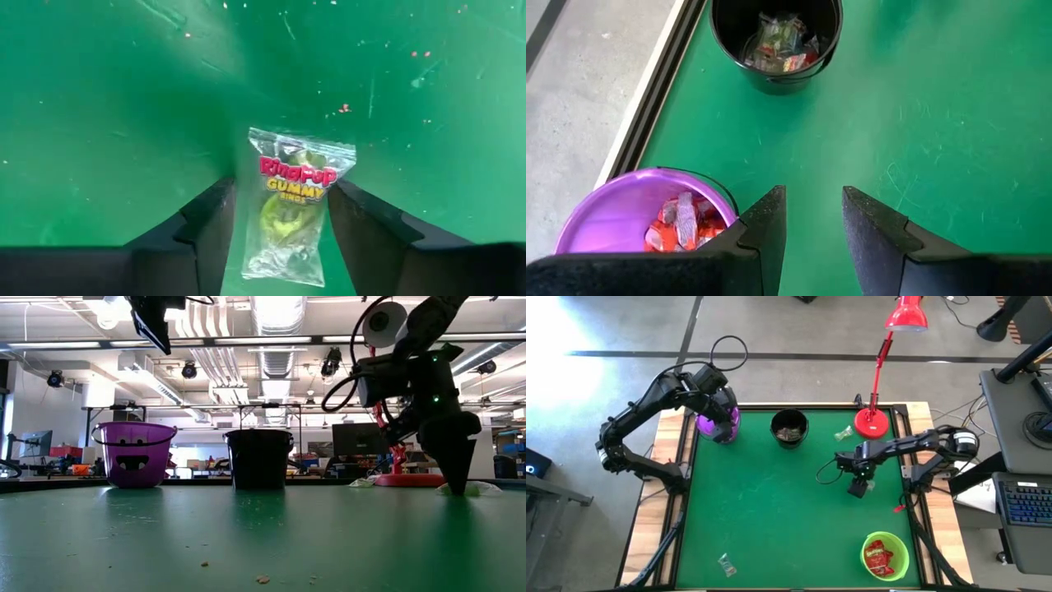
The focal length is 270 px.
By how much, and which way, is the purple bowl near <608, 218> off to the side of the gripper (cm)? 19.6 cm to the left
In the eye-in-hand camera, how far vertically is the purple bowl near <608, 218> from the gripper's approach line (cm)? 10.0 cm down
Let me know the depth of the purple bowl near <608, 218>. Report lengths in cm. 26.8 cm
